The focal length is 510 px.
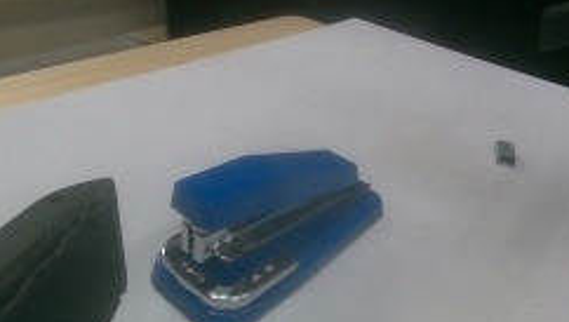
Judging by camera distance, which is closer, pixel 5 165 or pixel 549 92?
pixel 5 165

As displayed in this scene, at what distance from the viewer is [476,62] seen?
0.565 meters

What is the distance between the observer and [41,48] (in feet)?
5.115

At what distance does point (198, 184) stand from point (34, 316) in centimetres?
15.0

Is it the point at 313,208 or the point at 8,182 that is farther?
the point at 8,182

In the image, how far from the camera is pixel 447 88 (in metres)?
0.492

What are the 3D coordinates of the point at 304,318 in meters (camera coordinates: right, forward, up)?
(0.009, 0.233, -0.072)

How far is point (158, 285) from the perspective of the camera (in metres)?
0.237

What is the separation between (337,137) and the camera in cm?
38.5

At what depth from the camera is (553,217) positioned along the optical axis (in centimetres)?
31.9

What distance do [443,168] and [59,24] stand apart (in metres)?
1.513

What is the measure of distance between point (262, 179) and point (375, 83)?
28.4 cm

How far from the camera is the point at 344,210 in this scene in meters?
0.283

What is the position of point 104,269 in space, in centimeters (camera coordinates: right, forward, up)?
(-2.8, 8.1, -1.7)

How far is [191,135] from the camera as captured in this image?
0.367 m

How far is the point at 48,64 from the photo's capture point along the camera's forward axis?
1.595 metres

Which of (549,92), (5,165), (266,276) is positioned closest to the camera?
(266,276)

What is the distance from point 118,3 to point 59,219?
5.879ft

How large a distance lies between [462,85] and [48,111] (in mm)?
370

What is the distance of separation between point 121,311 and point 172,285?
2.4 centimetres

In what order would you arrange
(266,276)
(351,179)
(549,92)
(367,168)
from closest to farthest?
(266,276) < (351,179) < (367,168) < (549,92)

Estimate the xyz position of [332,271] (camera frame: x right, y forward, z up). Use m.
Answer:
(0.025, 0.261, -0.057)

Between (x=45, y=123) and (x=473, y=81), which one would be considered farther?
(x=473, y=81)
